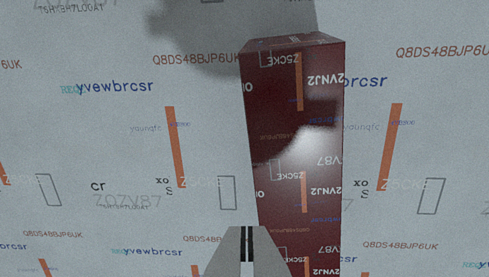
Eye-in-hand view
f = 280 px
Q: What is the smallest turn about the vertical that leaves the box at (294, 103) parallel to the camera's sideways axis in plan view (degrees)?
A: 83
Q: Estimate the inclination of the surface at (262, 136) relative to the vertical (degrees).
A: 90
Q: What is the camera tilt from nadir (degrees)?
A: 25
